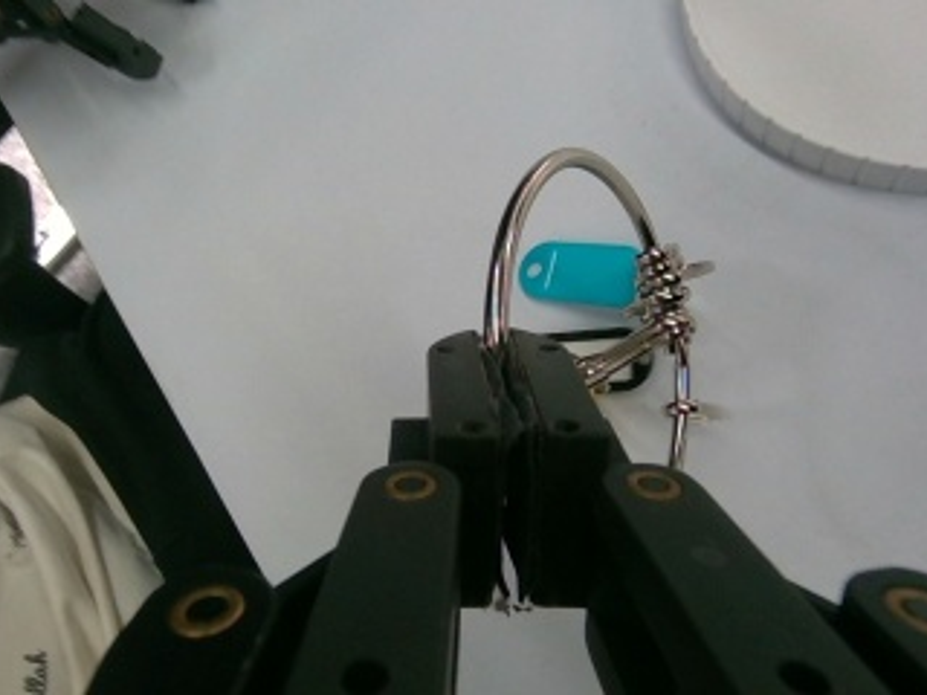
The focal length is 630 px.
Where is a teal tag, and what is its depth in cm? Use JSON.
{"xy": [577, 273], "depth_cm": 21.4}
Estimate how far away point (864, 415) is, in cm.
18.6
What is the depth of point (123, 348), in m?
0.42
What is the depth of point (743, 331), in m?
0.20
